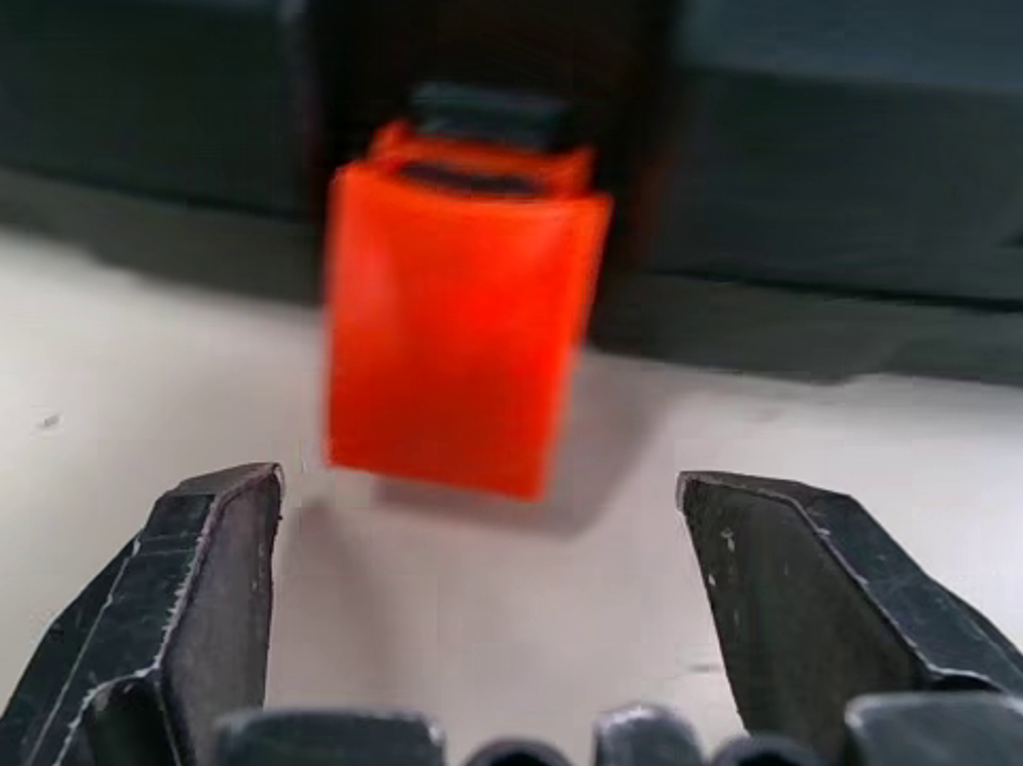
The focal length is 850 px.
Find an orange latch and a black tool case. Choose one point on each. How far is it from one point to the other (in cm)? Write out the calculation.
Orange latch: pixel (463, 245), depth ≈ 9.0 cm
Black tool case: pixel (858, 155), depth ≈ 8.0 cm
Offset in the image plane ≈ 3.8 cm
Depth offset = 9.0 - 8.0 = 1.0 cm
Straight-line distance = sqrt(offset in the image plane^2 + depth offset^2) = sqrt(3.8^2 + 1.0^2) = 3.9 cm
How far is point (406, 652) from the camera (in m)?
0.108
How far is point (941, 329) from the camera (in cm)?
10.2
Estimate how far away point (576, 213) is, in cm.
8.8
